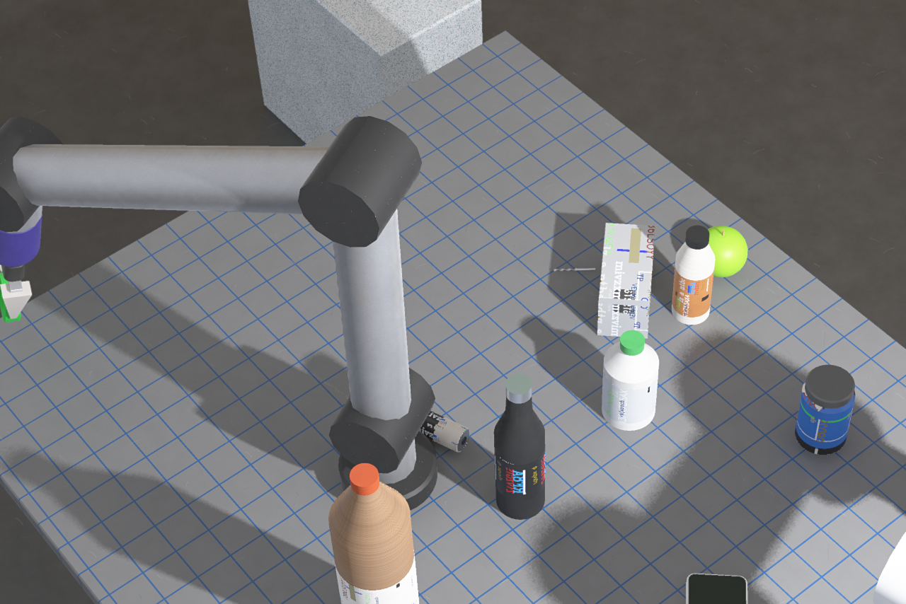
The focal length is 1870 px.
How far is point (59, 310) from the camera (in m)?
2.51
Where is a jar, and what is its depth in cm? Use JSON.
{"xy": [825, 409], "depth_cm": 224.2}
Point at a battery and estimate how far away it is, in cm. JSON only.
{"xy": [445, 431], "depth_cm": 231.9}
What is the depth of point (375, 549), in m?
1.97
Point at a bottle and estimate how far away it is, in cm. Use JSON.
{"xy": [630, 382], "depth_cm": 227.4}
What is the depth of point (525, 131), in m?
2.70
